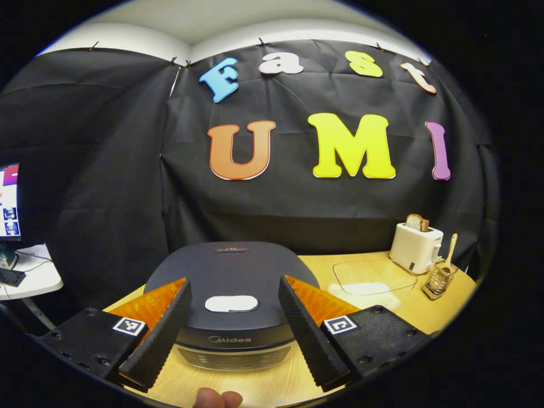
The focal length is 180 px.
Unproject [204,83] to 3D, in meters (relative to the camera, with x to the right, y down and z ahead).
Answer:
(-0.330, -0.773, 0.737)

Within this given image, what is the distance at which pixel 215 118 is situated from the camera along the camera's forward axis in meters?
0.73

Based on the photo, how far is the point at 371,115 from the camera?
0.54m

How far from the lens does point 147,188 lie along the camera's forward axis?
0.69 metres

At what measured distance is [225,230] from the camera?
71.8 centimetres

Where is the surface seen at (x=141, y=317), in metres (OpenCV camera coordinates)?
(-0.072, 0.078, 0.064)

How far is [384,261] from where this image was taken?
0.53 meters

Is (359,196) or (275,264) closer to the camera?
(275,264)

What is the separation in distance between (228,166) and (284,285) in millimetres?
649

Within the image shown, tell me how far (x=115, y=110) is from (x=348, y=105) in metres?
1.01

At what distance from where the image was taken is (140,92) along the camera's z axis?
0.56 m

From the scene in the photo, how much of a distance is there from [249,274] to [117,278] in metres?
0.81

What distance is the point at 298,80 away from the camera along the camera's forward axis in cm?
60.8

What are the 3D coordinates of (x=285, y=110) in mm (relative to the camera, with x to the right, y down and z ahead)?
(75, -436, 650)

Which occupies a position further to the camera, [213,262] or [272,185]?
[272,185]

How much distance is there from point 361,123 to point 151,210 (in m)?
1.00

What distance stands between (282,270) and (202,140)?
767 mm

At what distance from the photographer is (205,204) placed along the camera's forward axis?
714 millimetres

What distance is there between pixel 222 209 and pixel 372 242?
62.6 centimetres

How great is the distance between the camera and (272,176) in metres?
0.67

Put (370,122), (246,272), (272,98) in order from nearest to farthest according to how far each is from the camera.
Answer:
1. (246,272)
2. (370,122)
3. (272,98)

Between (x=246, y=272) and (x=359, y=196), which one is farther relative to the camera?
(x=359, y=196)

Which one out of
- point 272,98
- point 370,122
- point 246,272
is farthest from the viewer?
point 272,98
